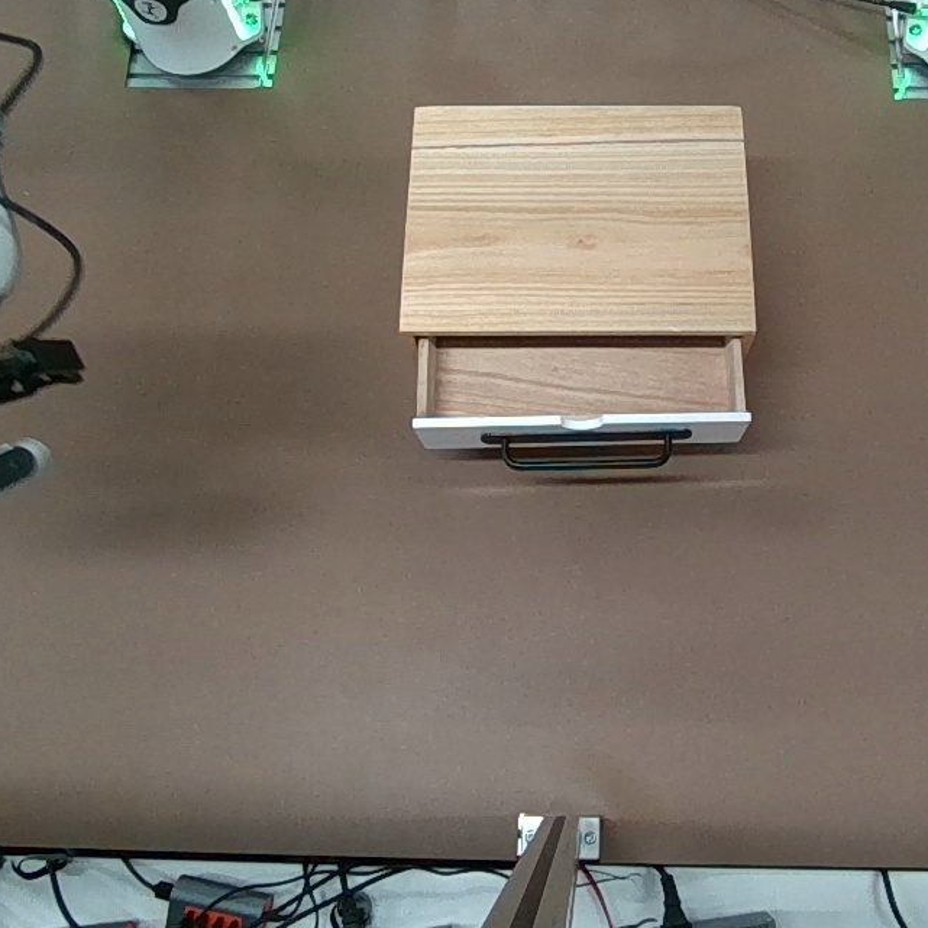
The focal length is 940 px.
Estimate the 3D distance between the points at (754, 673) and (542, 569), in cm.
25.7
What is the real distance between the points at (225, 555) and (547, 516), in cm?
36.8
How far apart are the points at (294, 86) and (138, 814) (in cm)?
90.3
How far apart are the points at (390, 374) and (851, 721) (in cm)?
65.3
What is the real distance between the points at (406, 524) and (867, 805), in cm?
57.6
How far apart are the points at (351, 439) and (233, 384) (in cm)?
16.1
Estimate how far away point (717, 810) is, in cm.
97.6
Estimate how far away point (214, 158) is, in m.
1.234
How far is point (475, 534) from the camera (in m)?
1.069
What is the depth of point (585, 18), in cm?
129.1
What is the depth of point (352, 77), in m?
1.270
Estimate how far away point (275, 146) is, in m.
1.234
